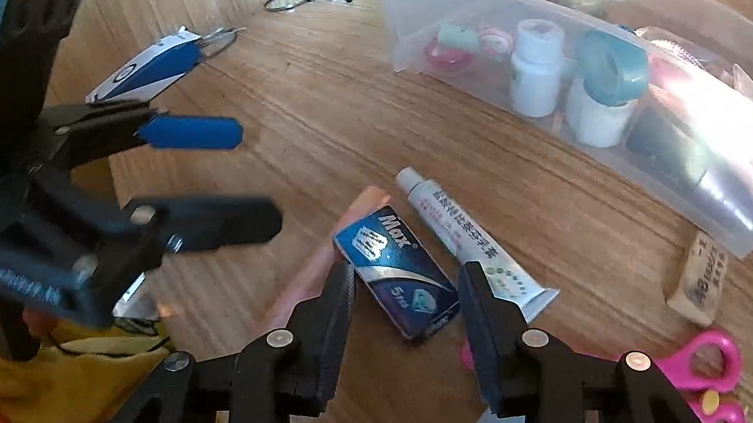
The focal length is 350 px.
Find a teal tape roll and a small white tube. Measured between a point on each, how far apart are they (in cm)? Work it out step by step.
Teal tape roll: pixel (613, 65), depth ~ 12.1 cm
Small white tube: pixel (462, 236), depth ~ 12.9 cm
Gap across the image ~ 9.5 cm
Depth gap = 12.9 - 12.1 = 0.8 cm
Straight-line distance = sqrt(gap across the image**2 + depth gap**2) = sqrt(9.5**2 + 0.8**2) = 9.5 cm
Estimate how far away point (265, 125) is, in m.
0.215
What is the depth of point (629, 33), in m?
0.106
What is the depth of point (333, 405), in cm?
10.7
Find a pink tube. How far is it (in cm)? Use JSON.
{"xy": [307, 282], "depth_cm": 13.5}
